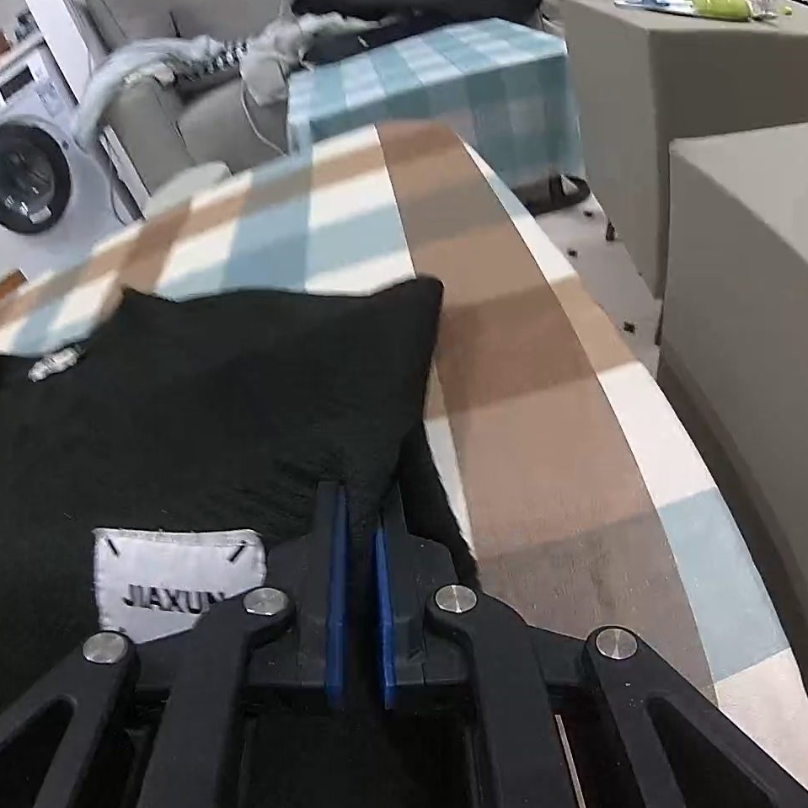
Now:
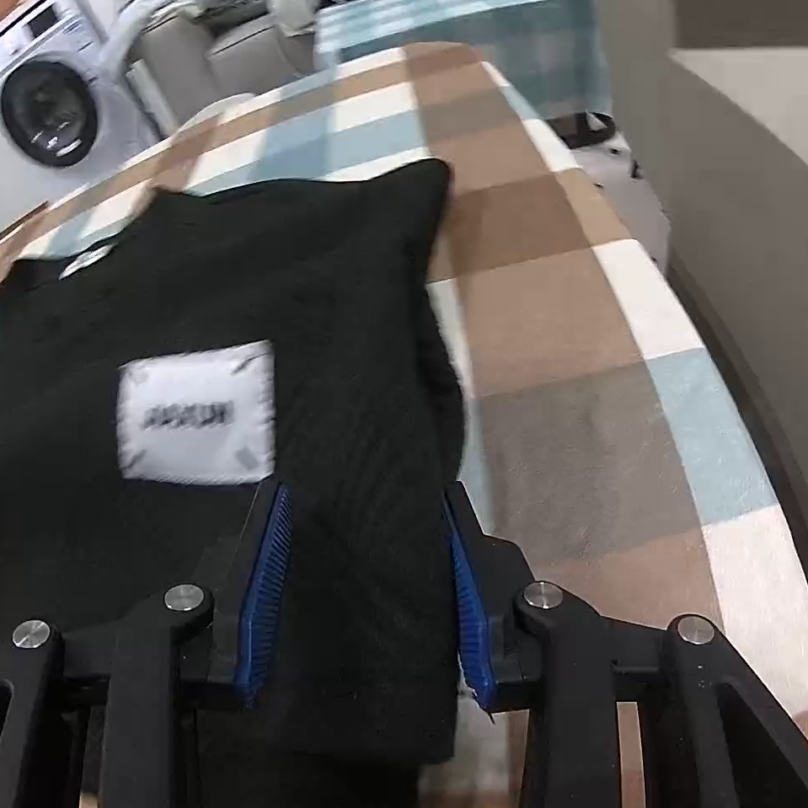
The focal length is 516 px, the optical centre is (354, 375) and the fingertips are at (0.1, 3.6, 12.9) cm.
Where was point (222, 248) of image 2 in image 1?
[198, 377]
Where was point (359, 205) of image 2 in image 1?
[344, 331]
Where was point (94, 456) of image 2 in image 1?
[75, 613]
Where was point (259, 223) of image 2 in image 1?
[236, 344]
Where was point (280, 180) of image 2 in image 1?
[258, 290]
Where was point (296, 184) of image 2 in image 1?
[274, 295]
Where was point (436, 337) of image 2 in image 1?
[437, 487]
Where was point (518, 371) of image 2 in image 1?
[523, 529]
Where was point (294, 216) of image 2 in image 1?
[274, 337]
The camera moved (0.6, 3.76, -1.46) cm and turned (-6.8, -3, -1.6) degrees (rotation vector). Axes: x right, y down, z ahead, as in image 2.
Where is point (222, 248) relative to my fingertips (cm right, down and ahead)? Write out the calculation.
Match in image 1: (198, 377)
Lens distortion: too large to triangulate
Depth by eye ≈ 28.7 cm
Right of the camera ≈ -7.7 cm
Down from the camera ≈ -7.3 cm
From the fingertips = (right, down, depth) − fingertips = (-7.7, -7.3, 28.7) − (0.1, 3.6, 12.9) = (-7.8, -10.9, 15.8) cm
If I closed now, would that point be between the fingertips? no
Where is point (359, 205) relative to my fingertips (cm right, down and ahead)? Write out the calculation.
Match in image 1: (344, 331)
Lens distortion: too large to triangulate
Depth by eye ≈ 26.4 cm
Right of the camera ≈ 0.2 cm
Down from the camera ≈ -9.0 cm
From the fingertips = (right, down, depth) − fingertips = (0.2, -9.0, 26.4) − (0.1, 3.6, 12.9) = (0.1, -12.6, 13.5) cm
If I closed now, would that point be between the fingertips? no
